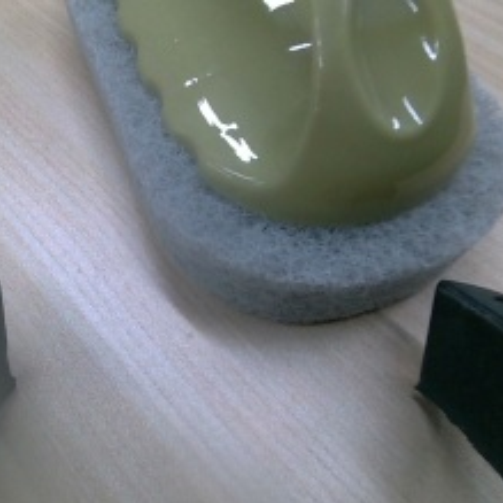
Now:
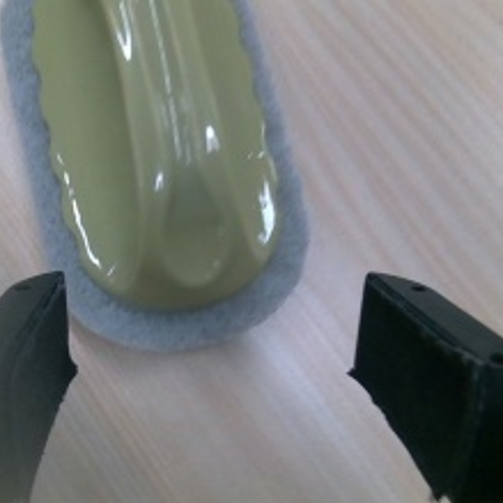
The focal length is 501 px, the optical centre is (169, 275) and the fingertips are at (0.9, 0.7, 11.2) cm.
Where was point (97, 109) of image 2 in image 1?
out of view
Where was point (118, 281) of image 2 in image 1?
[267, 179]
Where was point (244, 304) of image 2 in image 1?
[456, 205]
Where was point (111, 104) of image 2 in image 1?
out of view
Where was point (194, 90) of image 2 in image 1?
out of view
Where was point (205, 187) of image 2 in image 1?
out of view
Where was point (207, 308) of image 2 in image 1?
[403, 215]
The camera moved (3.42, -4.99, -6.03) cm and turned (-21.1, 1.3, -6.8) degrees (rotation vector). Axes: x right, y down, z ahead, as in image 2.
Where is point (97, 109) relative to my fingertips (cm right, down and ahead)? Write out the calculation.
In image 1: out of view, so can't triangulate
Depth ≈ 13.9 cm
Right of the camera = (x − centre x) × depth ÷ focal length = (97 − 169) × 13.9 ÷ 501 = -2.0 cm
Down from the camera = (y − centre y) × depth ÷ focal length = (109 − 275) × 13.9 ÷ 501 = -4.6 cm
From the fingertips = (right, down, depth) − fingertips = (-2.0, -4.6, 13.9) − (0.9, 0.7, 11.2) = (-2.9, -5.3, 2.7) cm
Would the fingertips close on that exact spot? no
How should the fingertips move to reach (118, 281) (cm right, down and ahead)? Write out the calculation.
In image 1: (267, 179)
Lens distortion: small
Corrected for the turn = (267, 179) rotated by (21.1, -1.3, 6.8) degrees = (293, -21)
Parallax in y = -21 − 281 = -302 px
Pixels from centre = -21 − 275 = -296 px
Depth = (focal length × move down − pixels from centre × move ahead) ÷ parallax = (501 × (-4.99) − (-296) × (-6.03)) ÷ (-302) = (-2499.99 − 1784.88) ÷ (-302) = -4284.87 ÷ (-302) = 14.2 cm
Right of the camera = (x − centre x) × depth ÷ focal length = (118 − 169) × 14.2 ÷ 501 = -1.4 cm
Down from the camera = (y − centre y) × depth ÷ focal length = (281 − 275) × 14.2 ÷ 501 = 0.2 cm
From the fingertips = (right, down, depth) − fingertips = (-1.4, 0.2, 14.2) − (0.9, 0.7, 11.2) = (-2.3, -0.5, 3.0) cm
Would the fingertips close on that exact spot? no
